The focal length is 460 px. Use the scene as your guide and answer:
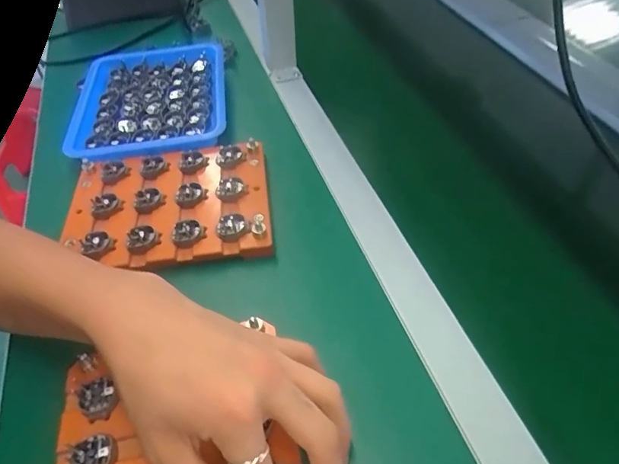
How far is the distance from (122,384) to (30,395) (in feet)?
0.50

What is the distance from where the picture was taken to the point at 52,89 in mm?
680

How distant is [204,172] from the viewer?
1.529ft

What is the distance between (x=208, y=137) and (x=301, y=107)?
5.81 inches

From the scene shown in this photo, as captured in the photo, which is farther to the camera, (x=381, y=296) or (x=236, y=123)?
(x=236, y=123)

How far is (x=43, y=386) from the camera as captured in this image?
339mm

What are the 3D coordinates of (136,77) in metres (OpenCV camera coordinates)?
(-0.226, -0.202, 0.602)

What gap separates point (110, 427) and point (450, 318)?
25.4 centimetres

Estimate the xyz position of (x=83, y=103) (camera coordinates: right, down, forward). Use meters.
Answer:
(-0.276, -0.157, 0.563)

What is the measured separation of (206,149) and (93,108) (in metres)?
0.19

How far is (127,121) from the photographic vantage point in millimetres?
539

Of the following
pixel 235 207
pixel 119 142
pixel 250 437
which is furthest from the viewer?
pixel 119 142

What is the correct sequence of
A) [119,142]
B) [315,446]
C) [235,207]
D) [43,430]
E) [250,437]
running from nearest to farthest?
[250,437], [315,446], [43,430], [235,207], [119,142]

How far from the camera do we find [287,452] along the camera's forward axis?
0.28m

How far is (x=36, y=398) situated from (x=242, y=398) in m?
0.20

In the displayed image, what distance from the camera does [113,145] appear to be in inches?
19.73

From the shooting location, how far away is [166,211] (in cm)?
43.5

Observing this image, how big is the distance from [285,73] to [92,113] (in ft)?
0.82

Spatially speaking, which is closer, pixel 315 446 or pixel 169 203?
pixel 315 446

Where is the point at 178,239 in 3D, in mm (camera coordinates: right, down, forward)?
(-115, 7, 406)

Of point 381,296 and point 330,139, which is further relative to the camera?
point 330,139

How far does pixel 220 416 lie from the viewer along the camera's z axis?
0.22m

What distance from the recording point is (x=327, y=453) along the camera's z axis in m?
0.25
